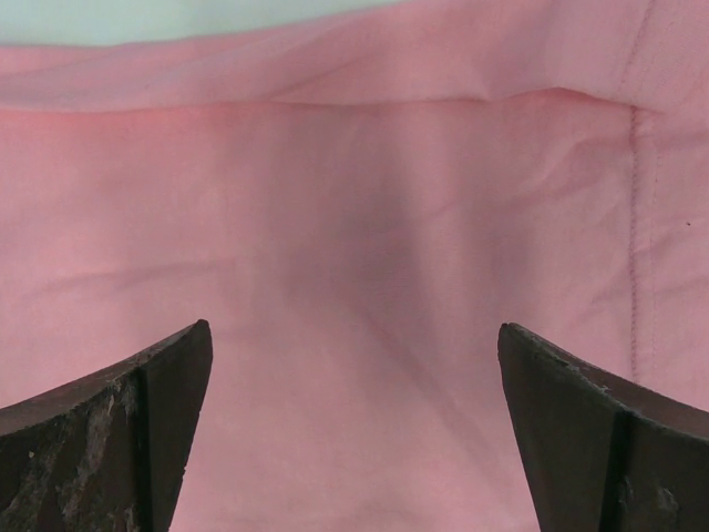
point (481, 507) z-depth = 18.0 centimetres
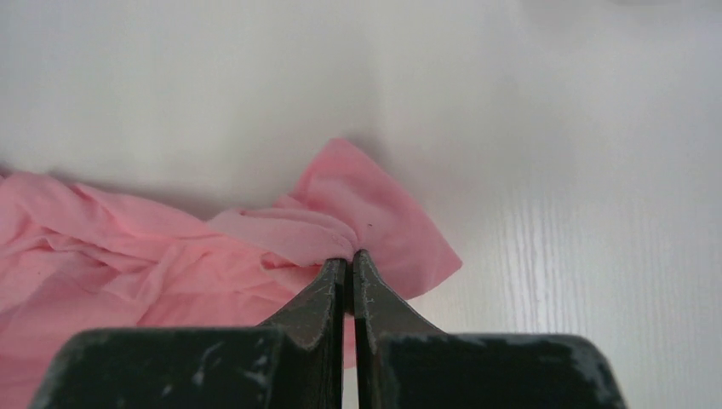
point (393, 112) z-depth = 27.8 centimetres
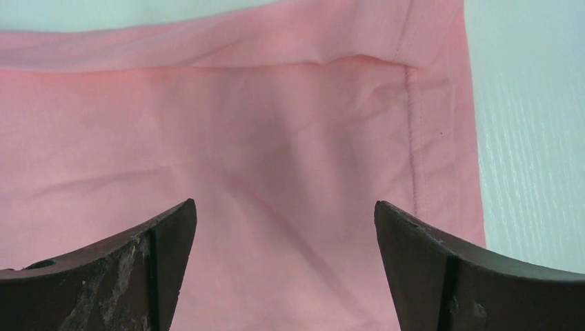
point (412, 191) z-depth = 17.0 centimetres
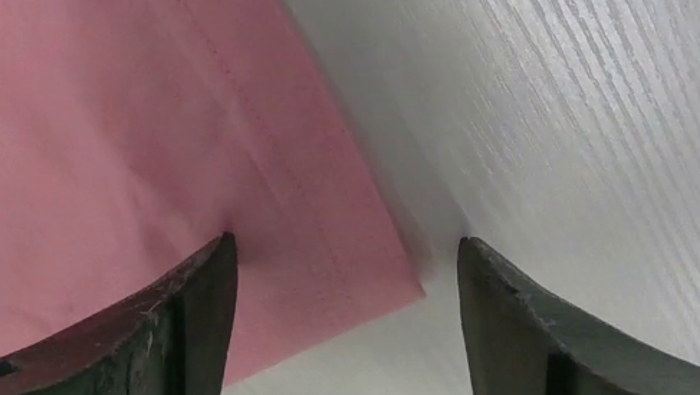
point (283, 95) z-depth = 13.7 centimetres
